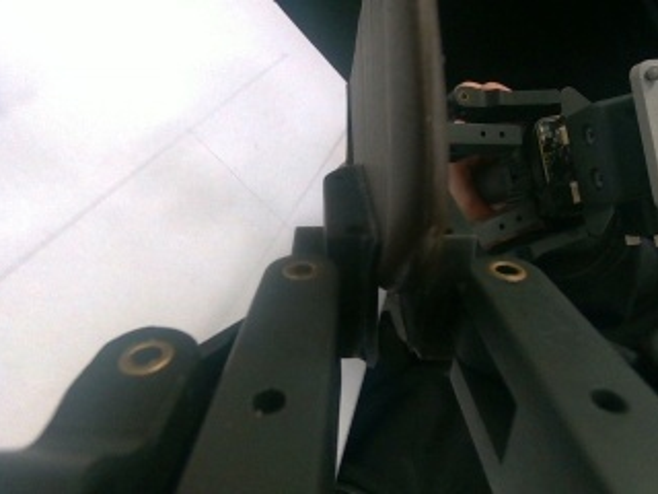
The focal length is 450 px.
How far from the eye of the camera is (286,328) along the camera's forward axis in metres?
0.068

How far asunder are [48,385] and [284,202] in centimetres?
19.8

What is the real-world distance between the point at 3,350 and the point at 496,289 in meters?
0.197

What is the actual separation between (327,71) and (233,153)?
21.3 cm

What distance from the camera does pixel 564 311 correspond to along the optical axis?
0.068 meters

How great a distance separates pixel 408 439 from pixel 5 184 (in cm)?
28.0

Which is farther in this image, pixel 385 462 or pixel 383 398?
pixel 383 398

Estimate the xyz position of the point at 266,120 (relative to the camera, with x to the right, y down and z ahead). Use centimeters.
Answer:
(-5.2, -10.5, 37.3)

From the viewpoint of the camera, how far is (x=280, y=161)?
1.186 feet

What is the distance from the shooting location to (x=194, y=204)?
0.284 meters

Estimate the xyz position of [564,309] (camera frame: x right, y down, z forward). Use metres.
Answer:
(0.037, 0.010, 0.069)

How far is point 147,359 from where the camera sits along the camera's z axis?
64 mm

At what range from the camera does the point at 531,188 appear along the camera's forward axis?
0.216 m

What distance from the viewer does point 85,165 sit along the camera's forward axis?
0.802ft

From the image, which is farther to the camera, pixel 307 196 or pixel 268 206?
pixel 307 196

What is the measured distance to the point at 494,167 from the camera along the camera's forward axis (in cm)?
23.1

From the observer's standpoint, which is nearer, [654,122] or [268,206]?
[654,122]
